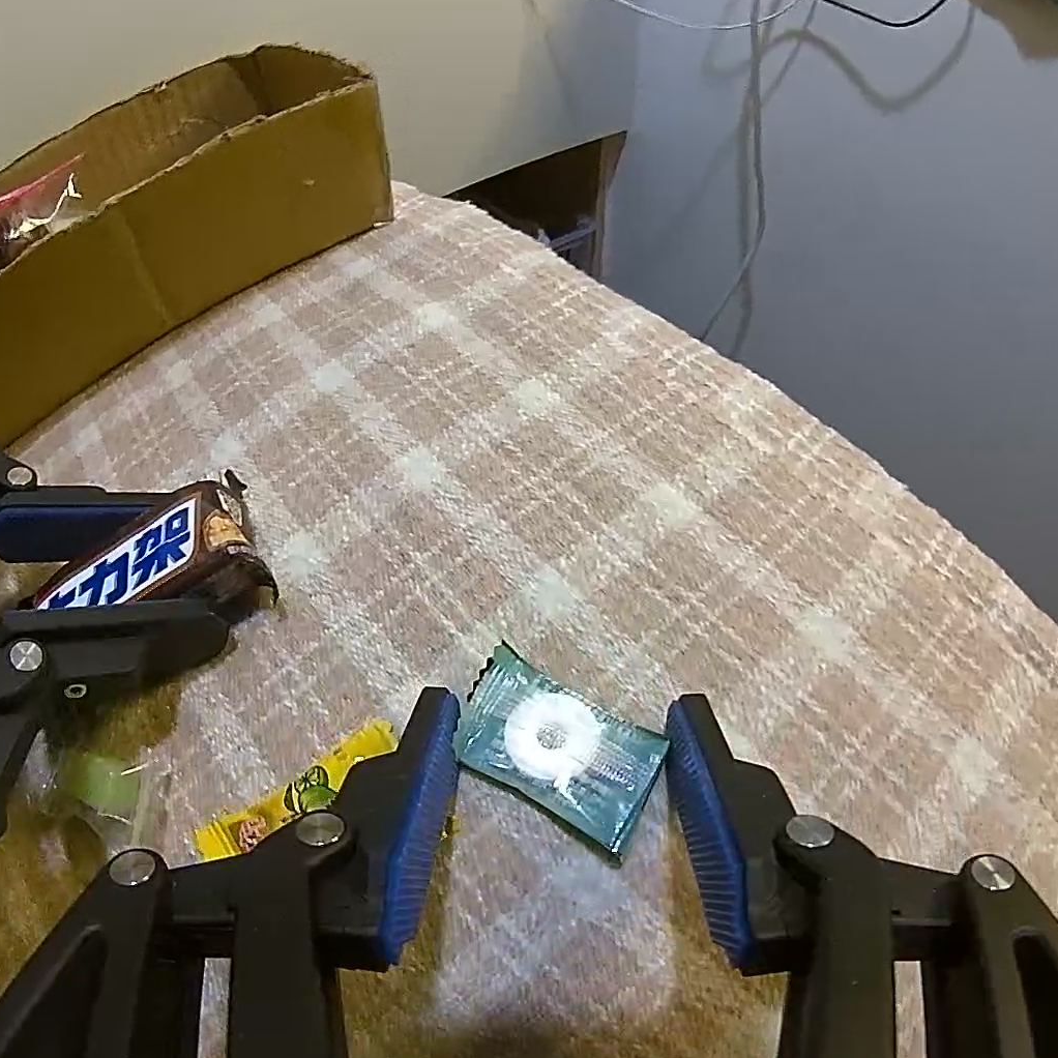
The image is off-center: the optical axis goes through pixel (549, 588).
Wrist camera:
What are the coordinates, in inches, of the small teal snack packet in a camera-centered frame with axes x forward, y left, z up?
4.7, 0.1, -1.5

